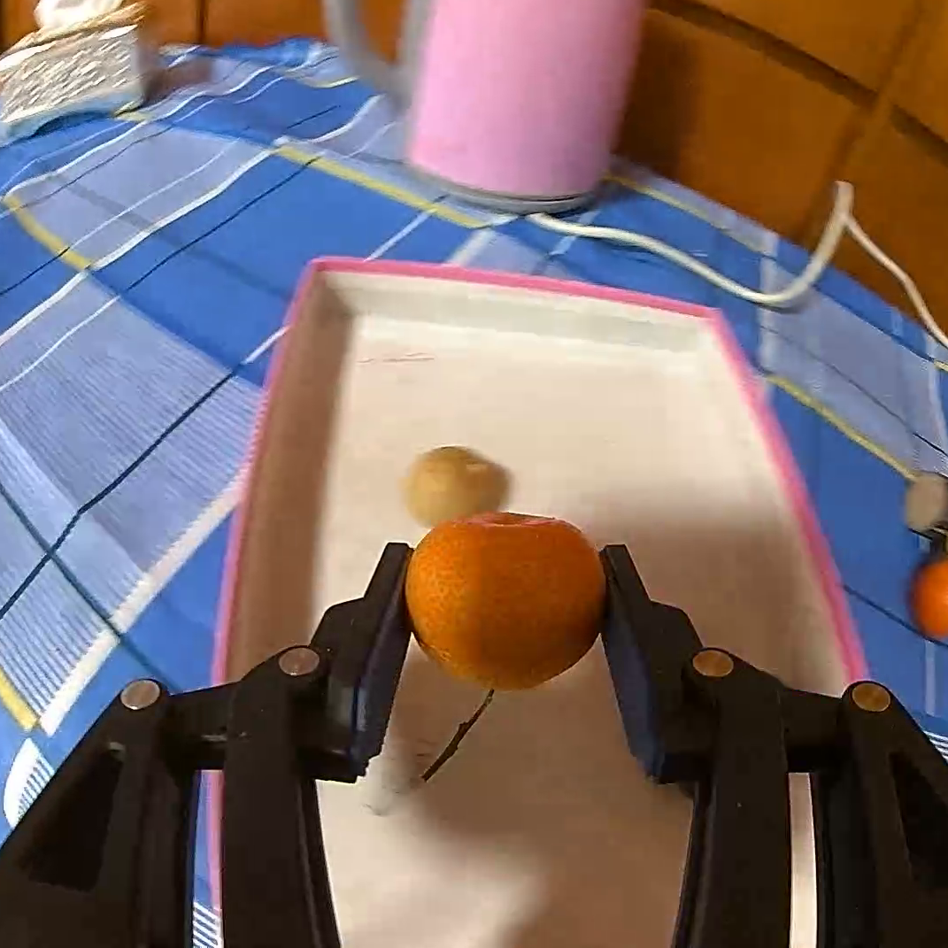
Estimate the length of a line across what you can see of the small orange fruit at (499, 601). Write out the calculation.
Real span ≈ 3.7 cm
Opposite edges: (407, 601), (604, 601)
Apparent span = 604 - 407 = 197 px
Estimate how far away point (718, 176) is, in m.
0.42
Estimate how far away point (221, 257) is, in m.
0.25
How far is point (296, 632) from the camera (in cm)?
14.1
